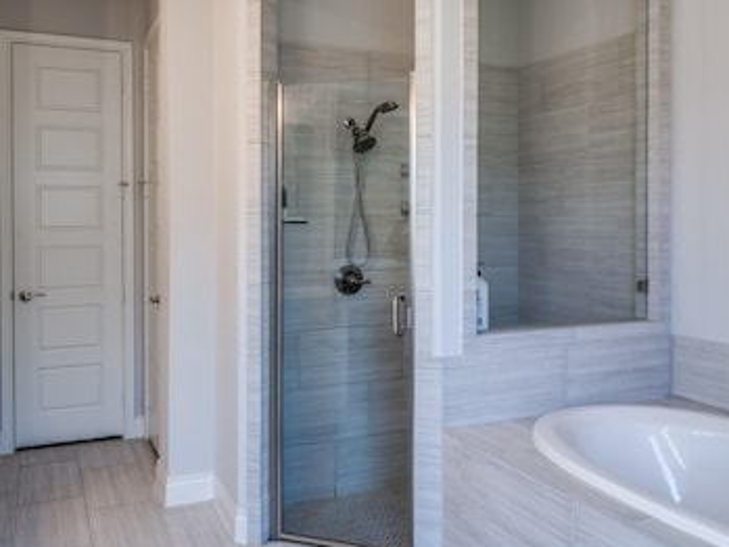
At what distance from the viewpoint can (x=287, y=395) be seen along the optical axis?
3.02 metres

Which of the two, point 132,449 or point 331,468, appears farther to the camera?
point 132,449

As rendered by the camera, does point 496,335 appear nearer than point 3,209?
Yes

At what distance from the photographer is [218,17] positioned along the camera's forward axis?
10.3ft

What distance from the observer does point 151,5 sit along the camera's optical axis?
12.3 feet

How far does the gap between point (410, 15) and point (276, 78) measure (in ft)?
2.34

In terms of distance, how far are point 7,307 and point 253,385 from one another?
187 centimetres

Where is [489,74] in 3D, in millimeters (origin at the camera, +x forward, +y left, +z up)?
(2887, -520, 827)

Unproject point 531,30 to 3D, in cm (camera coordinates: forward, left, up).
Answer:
(305, -73, 107)

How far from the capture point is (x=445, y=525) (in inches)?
101

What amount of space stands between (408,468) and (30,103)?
9.27ft

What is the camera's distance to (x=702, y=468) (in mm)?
2468

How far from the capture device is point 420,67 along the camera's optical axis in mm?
2528

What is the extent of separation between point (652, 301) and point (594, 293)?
24 centimetres

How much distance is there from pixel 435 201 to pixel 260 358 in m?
0.95

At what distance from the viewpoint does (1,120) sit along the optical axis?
12.6ft

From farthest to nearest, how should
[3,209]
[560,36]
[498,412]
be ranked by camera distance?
[3,209]
[560,36]
[498,412]

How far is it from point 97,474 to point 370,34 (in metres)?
2.56

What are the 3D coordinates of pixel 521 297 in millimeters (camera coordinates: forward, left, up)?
(2888, -643, -95)

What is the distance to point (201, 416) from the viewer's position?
331 cm

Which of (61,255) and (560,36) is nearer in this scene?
(560,36)

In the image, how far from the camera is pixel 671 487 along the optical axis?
248 centimetres

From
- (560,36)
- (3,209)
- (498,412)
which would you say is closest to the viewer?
(498,412)
